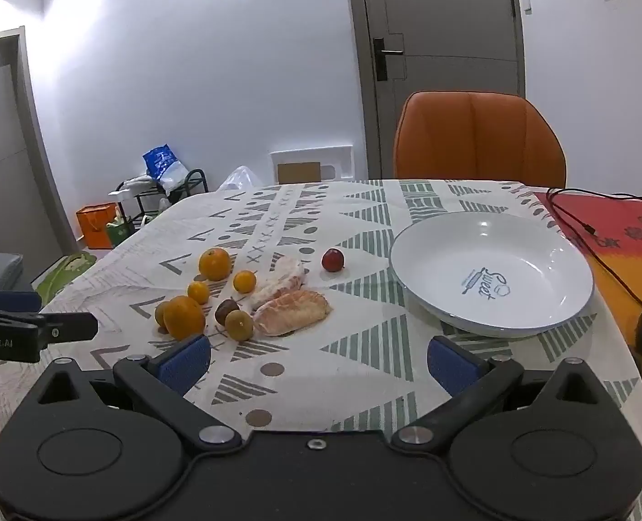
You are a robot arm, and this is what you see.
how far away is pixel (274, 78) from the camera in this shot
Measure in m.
approx. 1.622 metres

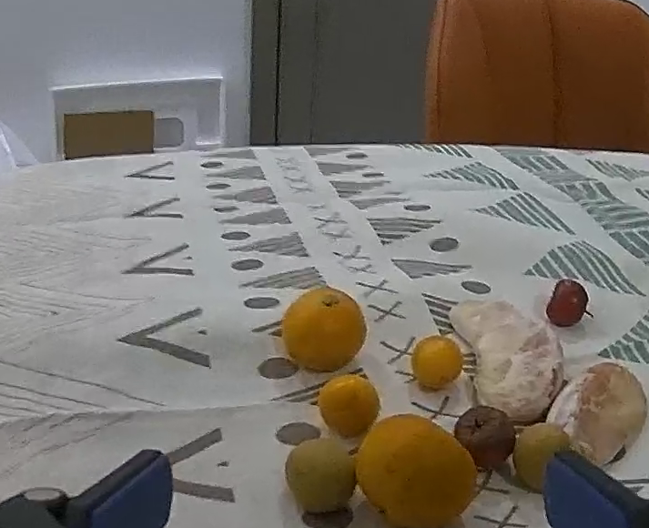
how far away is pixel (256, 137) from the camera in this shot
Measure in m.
approx. 1.805 metres

